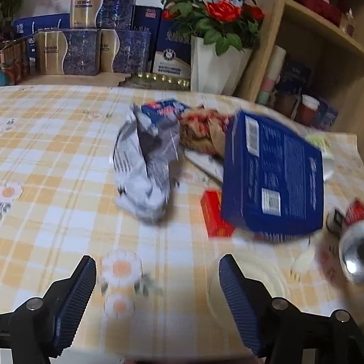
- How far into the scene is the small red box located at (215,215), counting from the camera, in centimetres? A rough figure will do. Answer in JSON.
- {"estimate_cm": 25}
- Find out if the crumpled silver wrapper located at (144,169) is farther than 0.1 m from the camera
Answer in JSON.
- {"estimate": true}
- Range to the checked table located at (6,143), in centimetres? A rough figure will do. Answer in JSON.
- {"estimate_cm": 30}
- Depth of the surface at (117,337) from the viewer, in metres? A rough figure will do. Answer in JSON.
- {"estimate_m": 0.15}
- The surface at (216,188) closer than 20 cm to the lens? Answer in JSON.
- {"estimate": false}
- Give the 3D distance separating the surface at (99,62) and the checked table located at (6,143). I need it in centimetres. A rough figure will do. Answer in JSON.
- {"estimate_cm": 53}
